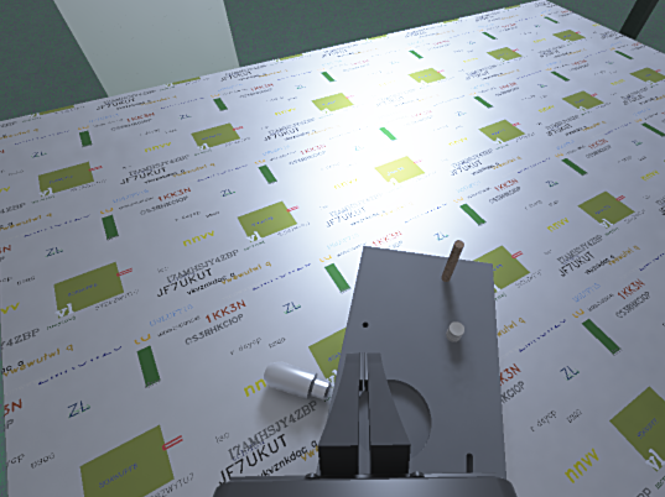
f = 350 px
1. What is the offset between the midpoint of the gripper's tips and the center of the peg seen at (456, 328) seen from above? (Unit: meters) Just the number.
0.08
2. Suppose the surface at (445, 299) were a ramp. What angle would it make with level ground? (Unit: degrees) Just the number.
0
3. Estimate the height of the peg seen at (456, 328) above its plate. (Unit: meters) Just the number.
0.01
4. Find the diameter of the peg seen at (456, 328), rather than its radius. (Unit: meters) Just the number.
0.01
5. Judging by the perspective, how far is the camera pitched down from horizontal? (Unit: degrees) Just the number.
51
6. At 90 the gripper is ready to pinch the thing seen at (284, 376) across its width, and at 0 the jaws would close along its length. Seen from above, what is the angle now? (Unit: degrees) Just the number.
18
